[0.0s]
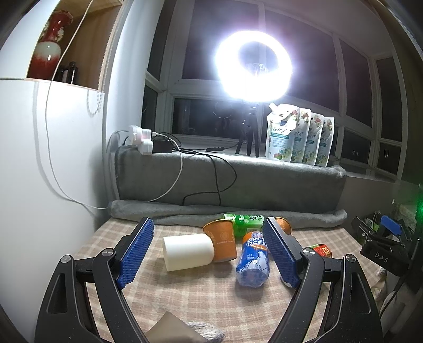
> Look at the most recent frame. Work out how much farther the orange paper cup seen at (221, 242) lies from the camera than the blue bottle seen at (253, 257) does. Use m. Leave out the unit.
0.047
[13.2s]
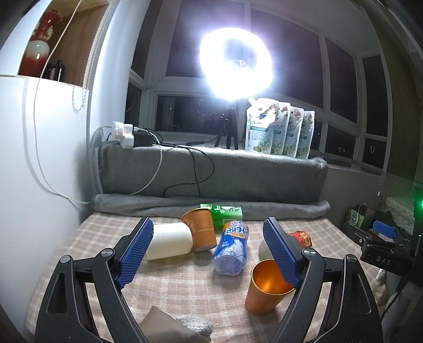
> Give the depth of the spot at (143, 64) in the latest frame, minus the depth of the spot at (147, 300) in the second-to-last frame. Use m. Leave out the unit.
0.722
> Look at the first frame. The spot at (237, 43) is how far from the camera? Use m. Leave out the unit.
0.426
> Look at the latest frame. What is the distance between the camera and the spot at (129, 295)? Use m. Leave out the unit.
0.195
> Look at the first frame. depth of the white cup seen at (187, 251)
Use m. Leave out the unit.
0.281
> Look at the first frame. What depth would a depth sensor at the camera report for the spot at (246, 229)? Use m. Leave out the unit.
0.402
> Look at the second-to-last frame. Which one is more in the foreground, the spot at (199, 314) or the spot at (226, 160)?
spot at (199, 314)
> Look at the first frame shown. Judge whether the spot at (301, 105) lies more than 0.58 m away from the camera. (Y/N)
Y.
